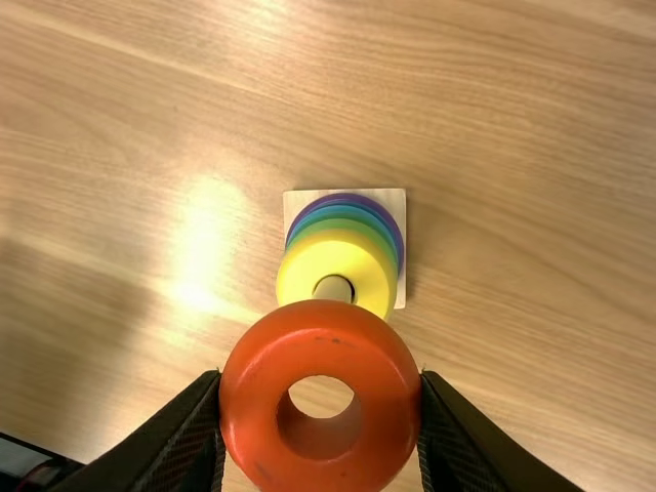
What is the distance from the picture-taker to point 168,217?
303mm

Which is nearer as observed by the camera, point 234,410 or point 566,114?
point 234,410

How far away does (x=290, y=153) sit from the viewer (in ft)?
0.94

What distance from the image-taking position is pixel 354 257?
0.15m

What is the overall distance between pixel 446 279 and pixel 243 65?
21.2cm

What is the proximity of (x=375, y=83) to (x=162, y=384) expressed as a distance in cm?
28.7

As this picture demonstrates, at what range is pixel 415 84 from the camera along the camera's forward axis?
272 mm

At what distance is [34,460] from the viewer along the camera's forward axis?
0.36m

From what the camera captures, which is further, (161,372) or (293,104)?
(161,372)

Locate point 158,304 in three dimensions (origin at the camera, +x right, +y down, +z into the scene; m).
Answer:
(-0.129, 0.045, 0.315)

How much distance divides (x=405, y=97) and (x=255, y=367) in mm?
244

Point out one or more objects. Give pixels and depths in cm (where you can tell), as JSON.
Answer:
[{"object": "green rings", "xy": [343, 224]}, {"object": "orange ring", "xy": [320, 343]}, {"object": "peg", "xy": [333, 290], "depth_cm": 14.7}, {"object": "yellow ring", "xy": [309, 264]}]

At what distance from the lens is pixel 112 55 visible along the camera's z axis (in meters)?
0.29

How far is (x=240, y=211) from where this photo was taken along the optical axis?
0.30 metres

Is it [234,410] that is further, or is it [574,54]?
[574,54]

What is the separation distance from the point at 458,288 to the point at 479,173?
0.274 feet

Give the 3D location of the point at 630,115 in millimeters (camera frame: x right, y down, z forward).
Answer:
(207, -89, 263)

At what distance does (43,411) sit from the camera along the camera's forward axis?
13.39 inches
